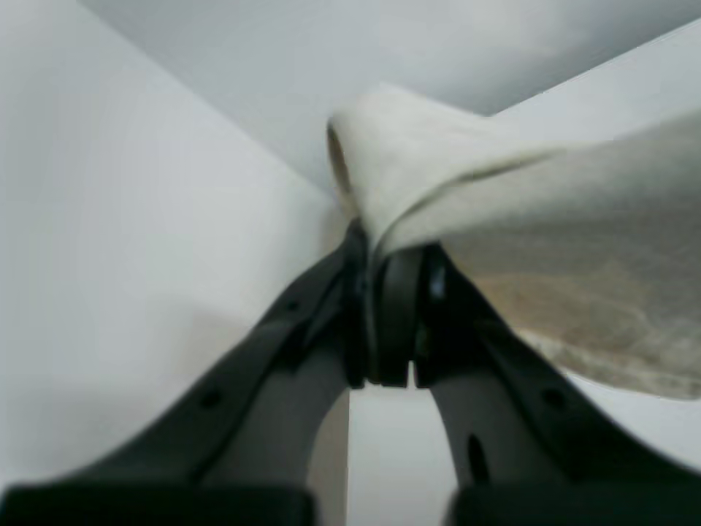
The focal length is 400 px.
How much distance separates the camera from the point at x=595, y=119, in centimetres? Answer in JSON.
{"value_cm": 49.4}

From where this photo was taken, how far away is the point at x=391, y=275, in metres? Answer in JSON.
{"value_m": 0.096}

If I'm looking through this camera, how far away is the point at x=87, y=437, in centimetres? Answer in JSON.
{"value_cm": 44.0}

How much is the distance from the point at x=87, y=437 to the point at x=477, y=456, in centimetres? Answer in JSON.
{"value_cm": 49.4}

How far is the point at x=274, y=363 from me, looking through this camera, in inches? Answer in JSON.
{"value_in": 2.8}

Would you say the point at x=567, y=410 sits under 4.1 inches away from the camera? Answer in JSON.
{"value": true}

